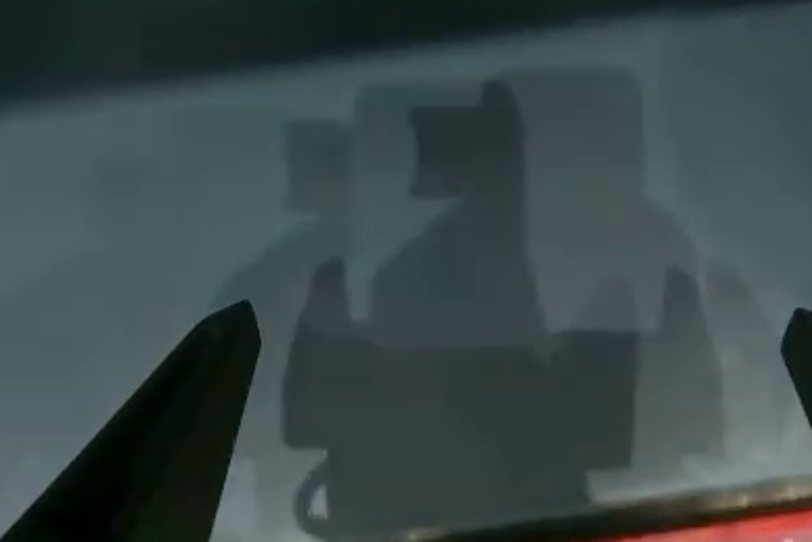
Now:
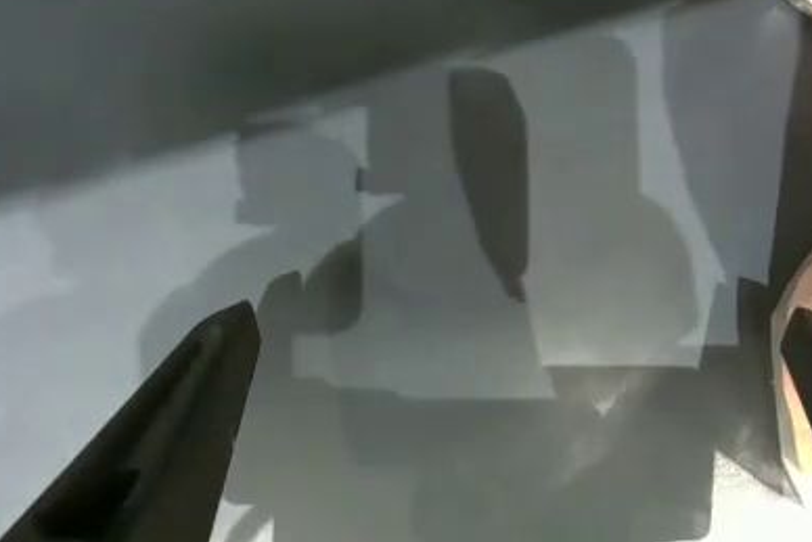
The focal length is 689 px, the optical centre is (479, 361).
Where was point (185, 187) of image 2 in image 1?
[492, 67]
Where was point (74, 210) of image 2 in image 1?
[399, 71]
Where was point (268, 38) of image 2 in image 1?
out of view
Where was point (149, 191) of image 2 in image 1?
[463, 65]
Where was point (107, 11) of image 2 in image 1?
out of view
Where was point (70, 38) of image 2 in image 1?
out of view
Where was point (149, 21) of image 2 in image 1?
out of view
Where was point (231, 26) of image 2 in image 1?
out of view
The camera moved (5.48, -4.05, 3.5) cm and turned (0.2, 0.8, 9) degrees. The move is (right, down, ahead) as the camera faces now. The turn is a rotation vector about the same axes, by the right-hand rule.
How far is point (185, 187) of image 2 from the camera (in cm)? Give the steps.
Match in image 1: (492, 67)
Lens distortion: small
Corrected for the turn = (492, 67) rotated by (-0.2, -0.8, -9) degrees = (436, 72)
Disparity in x = 436 - 185 = 251 px
Pixels from centre = 436 - 479 = -43 px
Depth = (focal length * move right - pixels from centre * move ahead) / disparity = (689 * 5.48 - (-43) * 3.5) / 251 = (3775.72 - (-150.5)) / 251 = 3926.22 / 251 = 15.6 cm
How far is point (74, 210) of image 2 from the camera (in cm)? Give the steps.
Match in image 1: (399, 71)
Lens distortion: small
Corrected for the turn = (399, 71) rotated by (-0.2, -0.8, -9) degrees = (345, 90)
Disparity in x = 345 - 74 = 271 px
Pixels from centre = 345 - 479 = -134 px
Depth = (focal length * move right - pixels from centre * move ahead) / disparity = (689 * 5.48 - (-134) * 3.5) / 271 = (3775.72 - (-469)) / 271 = 4244.72 / 271 = 15.7 cm
